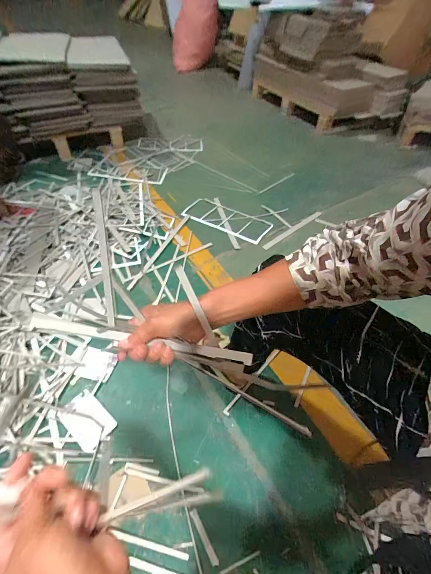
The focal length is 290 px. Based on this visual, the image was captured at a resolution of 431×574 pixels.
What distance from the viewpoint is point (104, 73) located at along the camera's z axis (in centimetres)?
140.1

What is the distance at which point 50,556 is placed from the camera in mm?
195

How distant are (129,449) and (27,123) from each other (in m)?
1.60

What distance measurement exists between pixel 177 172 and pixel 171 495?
146.3cm

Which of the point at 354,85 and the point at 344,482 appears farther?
the point at 354,85

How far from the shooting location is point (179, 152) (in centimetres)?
179.1

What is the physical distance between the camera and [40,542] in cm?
20.0

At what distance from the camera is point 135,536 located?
60.6 cm

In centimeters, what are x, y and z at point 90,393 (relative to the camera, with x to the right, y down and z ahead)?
(-34.4, 29.2, 79.5)

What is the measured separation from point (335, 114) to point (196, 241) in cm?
144.6

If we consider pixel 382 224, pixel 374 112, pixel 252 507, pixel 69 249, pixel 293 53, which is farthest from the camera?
pixel 374 112

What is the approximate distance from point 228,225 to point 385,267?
1.04m

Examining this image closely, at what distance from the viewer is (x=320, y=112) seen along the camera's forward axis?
2043 mm

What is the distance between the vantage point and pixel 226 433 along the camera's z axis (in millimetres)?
744

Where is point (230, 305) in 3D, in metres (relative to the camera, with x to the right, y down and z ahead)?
(0.020, 0.024, 0.380)

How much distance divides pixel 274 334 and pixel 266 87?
224.4 centimetres

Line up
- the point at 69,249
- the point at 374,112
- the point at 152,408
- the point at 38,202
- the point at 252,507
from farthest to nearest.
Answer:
the point at 374,112 > the point at 38,202 > the point at 69,249 > the point at 152,408 > the point at 252,507

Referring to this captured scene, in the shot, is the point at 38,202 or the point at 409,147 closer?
the point at 38,202

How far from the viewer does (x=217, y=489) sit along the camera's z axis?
2.201 feet

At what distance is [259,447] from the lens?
0.73m

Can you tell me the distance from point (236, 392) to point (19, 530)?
2.060ft

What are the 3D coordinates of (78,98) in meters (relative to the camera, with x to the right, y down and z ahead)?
(-0.674, -0.925, 1.423)

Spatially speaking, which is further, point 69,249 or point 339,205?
point 339,205
